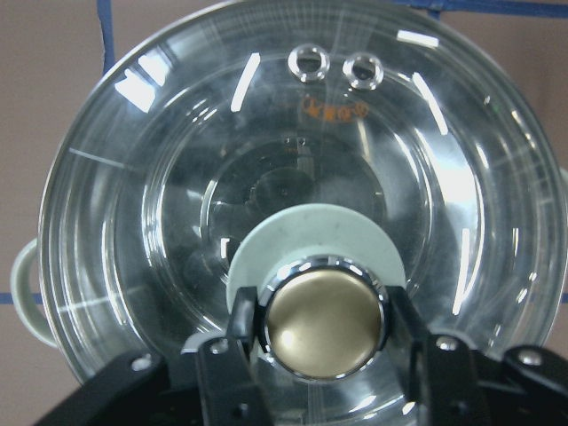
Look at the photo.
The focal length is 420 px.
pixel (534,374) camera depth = 9.6cm
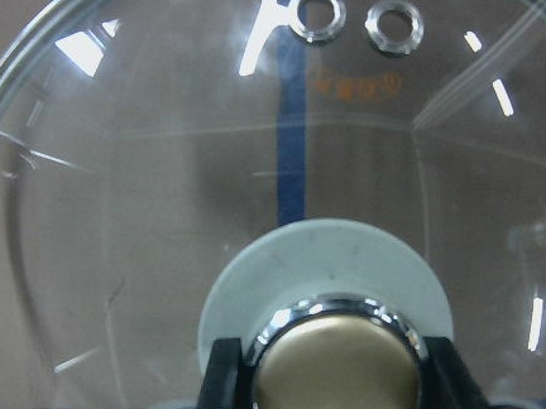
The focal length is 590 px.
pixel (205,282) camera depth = 20.6cm
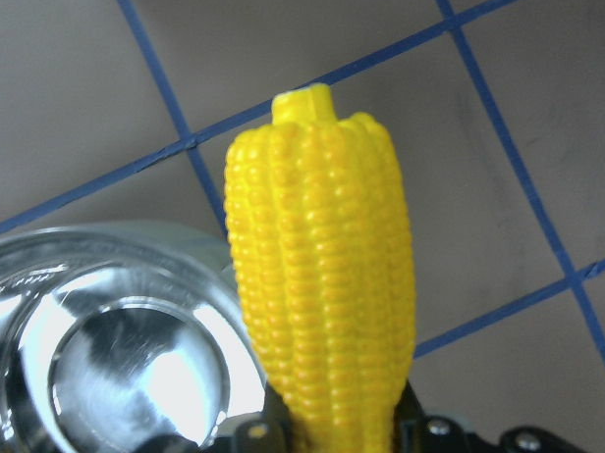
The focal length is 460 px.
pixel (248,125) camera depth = 37.4cm
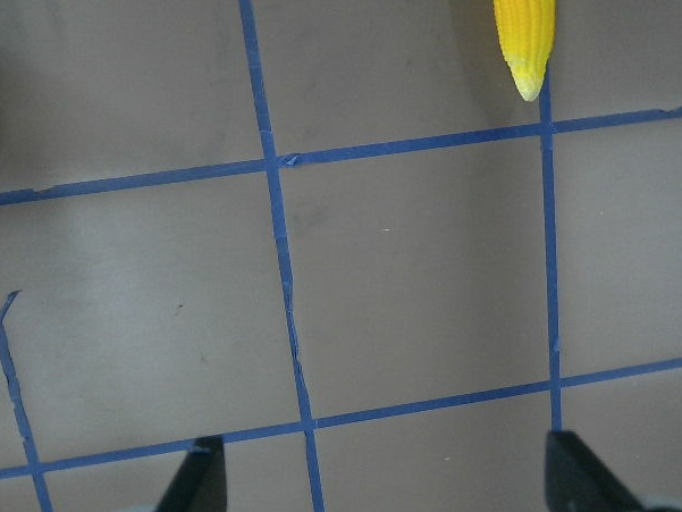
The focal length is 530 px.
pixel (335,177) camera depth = 44.2cm
